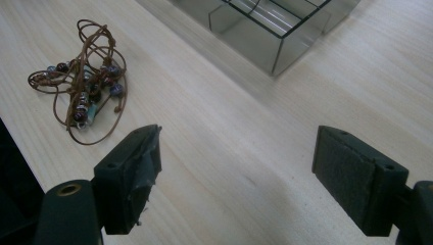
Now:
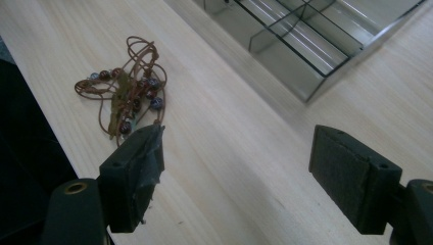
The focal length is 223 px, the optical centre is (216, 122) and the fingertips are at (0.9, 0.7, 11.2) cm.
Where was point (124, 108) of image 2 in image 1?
[79, 96]
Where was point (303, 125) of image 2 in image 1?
[272, 99]
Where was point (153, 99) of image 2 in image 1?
[112, 86]
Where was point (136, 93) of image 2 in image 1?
[93, 81]
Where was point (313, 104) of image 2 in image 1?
[281, 78]
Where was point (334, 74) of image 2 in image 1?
[291, 34]
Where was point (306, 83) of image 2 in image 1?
[269, 53]
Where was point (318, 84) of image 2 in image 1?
[277, 49]
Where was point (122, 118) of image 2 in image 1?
[75, 106]
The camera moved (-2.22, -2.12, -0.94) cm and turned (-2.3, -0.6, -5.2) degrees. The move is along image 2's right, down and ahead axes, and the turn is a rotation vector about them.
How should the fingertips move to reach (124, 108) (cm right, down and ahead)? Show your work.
Match in image 1: (79, 96)
Lens distortion: small
Without the rotation = (79, 96) rotated by (2.3, 0.6, 5.2) degrees = (85, 75)
Shift in x = 85 - 124 = -39 px
Pixels from centre = 85 - 216 = -131 px
Depth = (focal length * move right - pixels from centre * move ahead) / shift = (223 * (-2.22) - (-131) * (-0.94)) / (-39) = (-495.06 - 123.14) / (-39) = -618.2 / (-39) = 15.9 cm
Right of the camera = (x - centre x) * depth / focal length = (124 - 216) * 15.9 / 223 = -6.6 cm
Down from the camera = (y - centre y) * depth / focal length = (108 - 122) * 15.9 / 223 = -1.0 cm
From the fingertips = (right, down, depth) - fingertips = (-6.6, -1.0, 15.9) - (0.9, 0.7, 11.2) = (-7.5, -1.7, 4.7) cm
If I closed now, would that point be between the fingertips? no
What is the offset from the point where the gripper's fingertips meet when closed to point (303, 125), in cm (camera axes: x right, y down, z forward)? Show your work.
Match in image 1: (272, 99)
Lens distortion: small
Without the rotation = (272, 99) rotated by (2.3, 0.6, 5.2) degrees = (277, 95)
Shift in y = 95 - 125 = -30 px
Pixels from centre = 95 - 122 = -27 px
Depth = (focal length * move down - pixels from centre * move ahead) / shift = (223 * (-2.12) - (-27) * (-0.94)) / (-30) = (-472.76 - 25.38) / (-30) = -498.14 / (-30) = 16.6 cm
Right of the camera = (x - centre x) * depth / focal length = (303 - 216) * 16.6 / 223 = 6.5 cm
Down from the camera = (y - centre y) * depth / focal length = (125 - 122) * 16.6 / 223 = 0.2 cm
From the fingertips = (right, down, depth) - fingertips = (6.5, 0.2, 16.6) - (0.9, 0.7, 11.2) = (5.6, -0.5, 5.4) cm
If I closed now, would that point be between the fingertips? no
